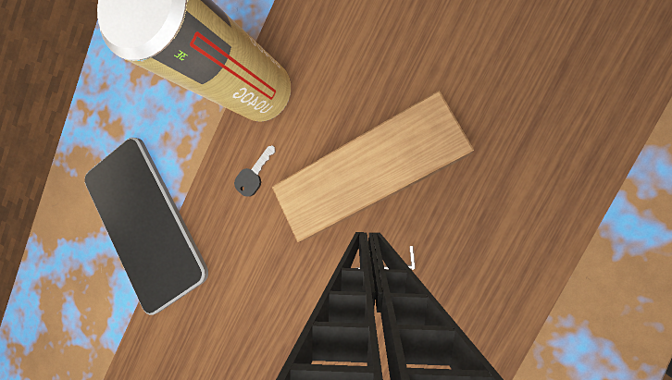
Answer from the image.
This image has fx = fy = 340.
### At what distance from the camera does the key at (252, 175) appear?
about 28.8 centimetres

### Quick one: depth of the can at (189, 42)?
about 17.0 centimetres

### closer to camera: the phone at (145, 226) or the block at (373, 167)?
the block

### What's the length of the vector from the block at (373, 167) to the key at (252, 175)?
about 11.1 centimetres

### Compare the depth of point (573, 103) and point (249, 163); which is closer to the camera?
point (573, 103)

### Point (323, 134): more than 13 centimetres from the lens or not? Write 1 for yes and 0 for no.
1

### From the camera, how far is point (619, 140)?
about 22.0 centimetres

